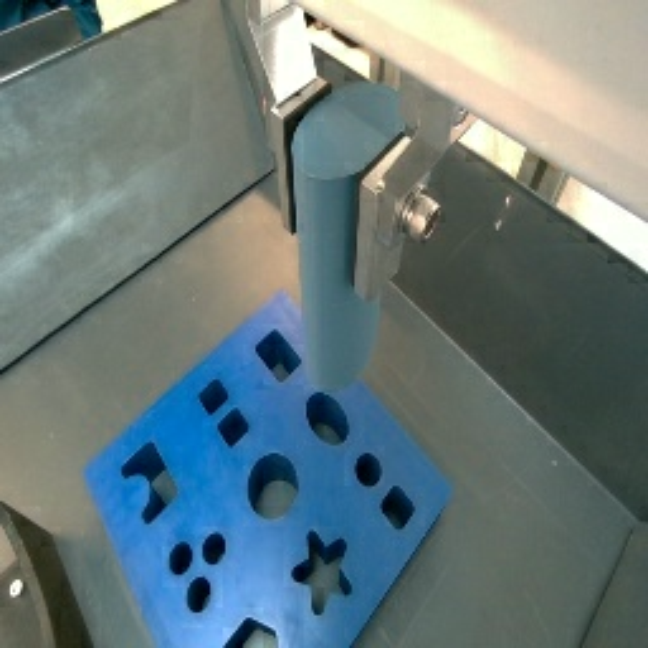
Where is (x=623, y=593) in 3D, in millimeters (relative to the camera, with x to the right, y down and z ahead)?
(253, 167, 323)

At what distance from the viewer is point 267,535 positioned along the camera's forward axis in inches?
12.46

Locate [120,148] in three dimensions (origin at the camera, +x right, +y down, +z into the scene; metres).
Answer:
(-0.240, -0.161, 0.479)

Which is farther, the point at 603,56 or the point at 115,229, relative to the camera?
the point at 115,229

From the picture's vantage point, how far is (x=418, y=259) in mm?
458

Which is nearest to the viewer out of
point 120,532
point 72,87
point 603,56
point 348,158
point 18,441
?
point 603,56

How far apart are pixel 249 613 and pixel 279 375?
0.620ft

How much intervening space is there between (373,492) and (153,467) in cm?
20.6

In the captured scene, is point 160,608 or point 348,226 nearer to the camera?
point 348,226

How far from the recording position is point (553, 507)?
1.220 ft

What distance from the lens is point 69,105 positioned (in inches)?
17.43

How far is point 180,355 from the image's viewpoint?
0.453 m

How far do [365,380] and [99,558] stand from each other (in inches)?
11.29

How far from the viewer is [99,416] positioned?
1.376 feet

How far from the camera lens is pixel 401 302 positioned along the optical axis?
485 mm

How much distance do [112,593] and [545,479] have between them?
41.1 centimetres

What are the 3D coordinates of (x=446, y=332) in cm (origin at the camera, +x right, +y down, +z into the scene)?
(15.2, 0.8, 46.1)

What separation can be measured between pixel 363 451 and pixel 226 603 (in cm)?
14.1

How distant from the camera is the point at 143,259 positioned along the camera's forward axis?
20.09 inches

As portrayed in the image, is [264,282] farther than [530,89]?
Yes

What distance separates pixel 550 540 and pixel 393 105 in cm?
36.2

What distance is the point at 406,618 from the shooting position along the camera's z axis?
33.3cm

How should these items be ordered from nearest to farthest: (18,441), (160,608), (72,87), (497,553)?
(160,608) → (497,553) → (18,441) → (72,87)
